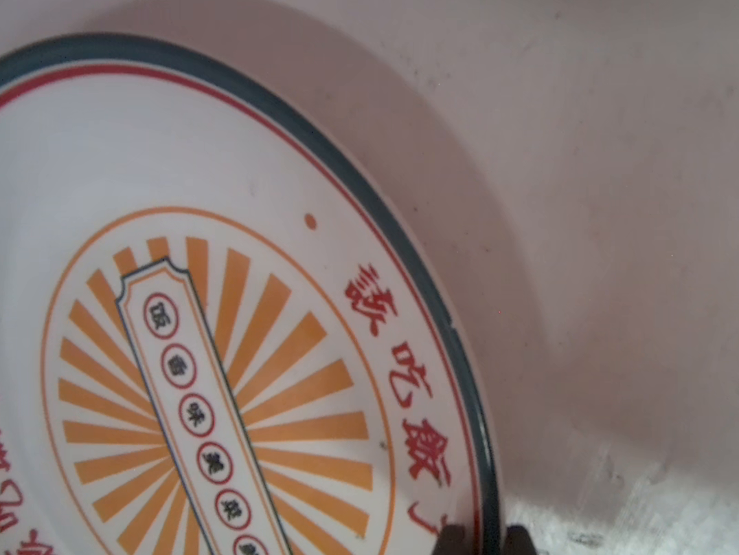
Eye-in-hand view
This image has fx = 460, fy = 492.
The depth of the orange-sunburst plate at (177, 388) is 5in.
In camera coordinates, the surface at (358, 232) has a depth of 4in.
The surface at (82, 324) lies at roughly 6in from the camera.
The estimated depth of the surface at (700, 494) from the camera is 3in.
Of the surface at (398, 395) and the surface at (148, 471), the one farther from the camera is the surface at (148, 471).
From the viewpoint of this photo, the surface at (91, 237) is 5in away.
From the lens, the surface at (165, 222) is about 5in away.
